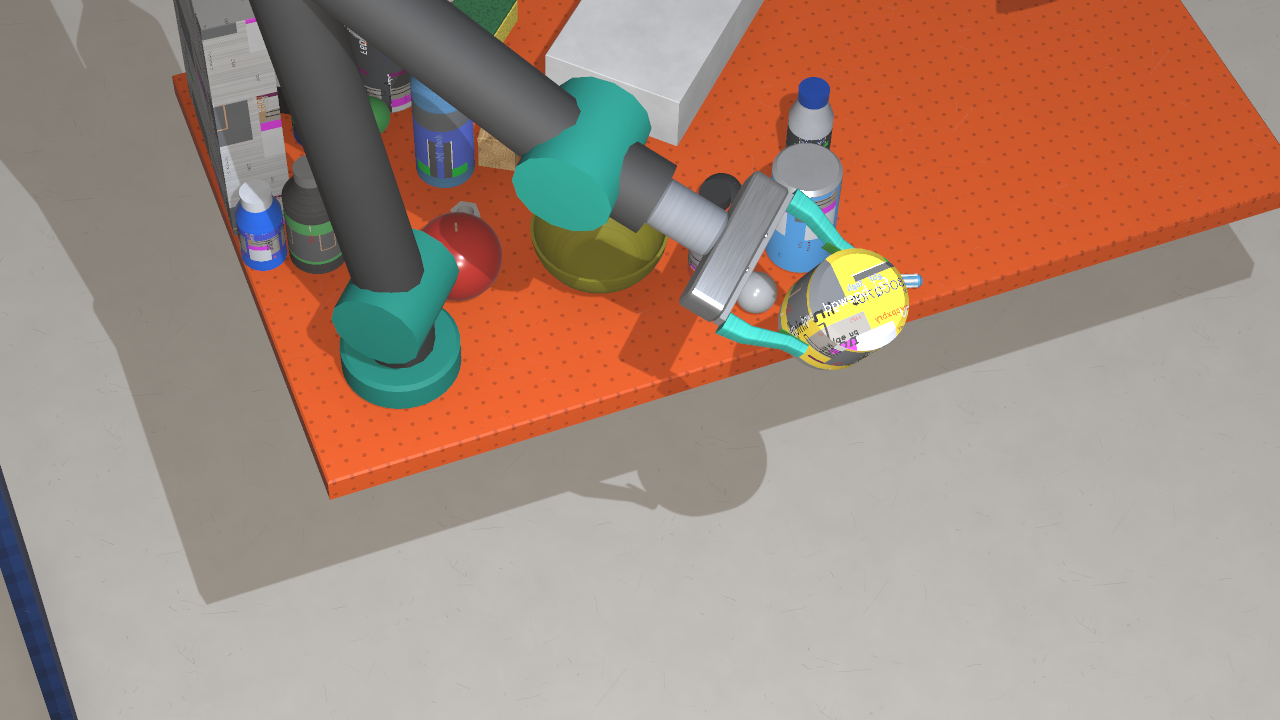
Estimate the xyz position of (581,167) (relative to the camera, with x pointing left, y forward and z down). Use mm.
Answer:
(46, 2082, -151)

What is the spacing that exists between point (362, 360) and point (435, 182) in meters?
0.24

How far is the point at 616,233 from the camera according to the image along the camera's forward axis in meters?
2.56

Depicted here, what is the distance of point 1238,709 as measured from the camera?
10.401 ft

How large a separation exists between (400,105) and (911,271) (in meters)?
0.54

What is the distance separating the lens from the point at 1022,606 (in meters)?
3.25

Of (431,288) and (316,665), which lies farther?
(316,665)

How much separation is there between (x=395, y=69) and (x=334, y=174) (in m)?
0.40

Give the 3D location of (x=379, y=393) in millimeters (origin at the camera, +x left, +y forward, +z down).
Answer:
(238, 2419, 31)

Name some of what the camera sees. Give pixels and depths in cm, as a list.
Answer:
- ball (758, 293): 248.3 cm
- can (820, 186): 244.8 cm

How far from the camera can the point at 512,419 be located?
243.5cm

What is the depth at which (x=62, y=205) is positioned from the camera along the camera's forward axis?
3583 mm

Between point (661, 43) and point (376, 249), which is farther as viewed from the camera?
point (661, 43)

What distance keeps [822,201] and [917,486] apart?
3.153 feet

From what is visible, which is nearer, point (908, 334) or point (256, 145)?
point (256, 145)

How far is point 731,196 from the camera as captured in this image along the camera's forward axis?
2.55m

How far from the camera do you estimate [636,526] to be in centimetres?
330.3

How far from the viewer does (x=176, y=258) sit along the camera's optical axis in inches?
139.15
